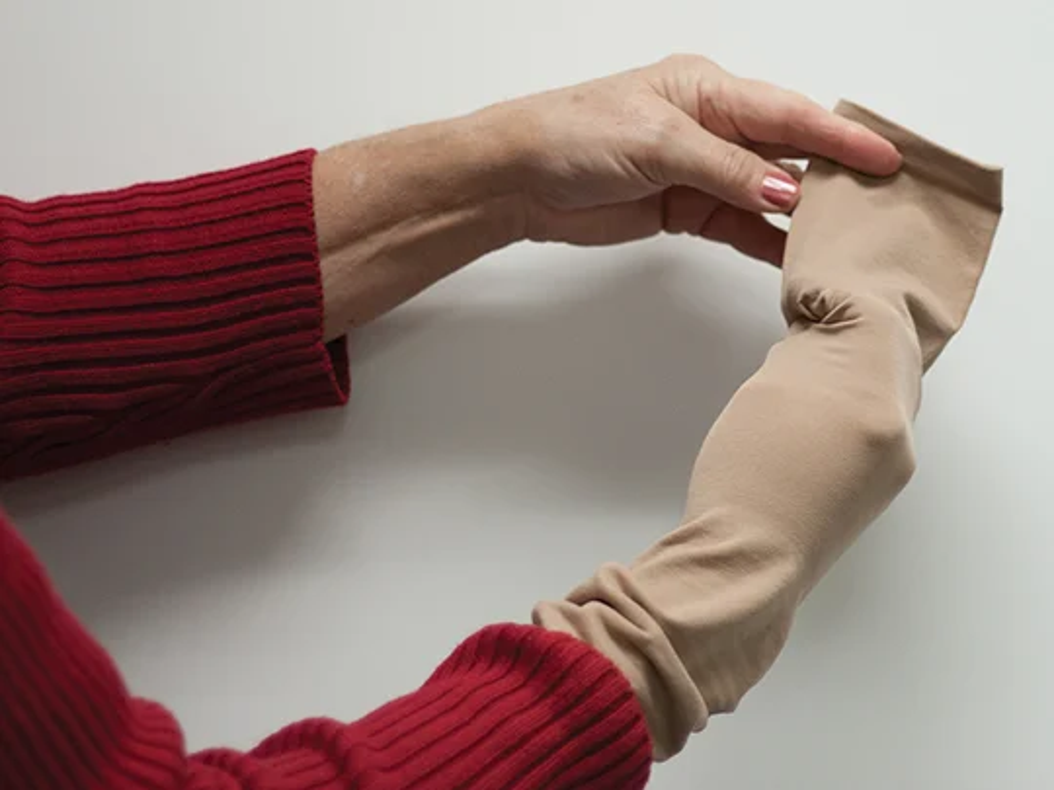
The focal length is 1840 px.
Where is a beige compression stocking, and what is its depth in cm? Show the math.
Pixel: (799, 437)
Edge pixels: (652, 736), (957, 157)
Span in the image = √((957 - 652)² + (736 - 157)²) = 654 px
Physical span ≈ 27.0 cm
Distance from the camera = focal length × physical span / span in the image = 1840 × 27.0 / 654 = 76.0 cm
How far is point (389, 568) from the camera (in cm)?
86.2
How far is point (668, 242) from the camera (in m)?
0.913
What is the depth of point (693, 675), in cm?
73.3
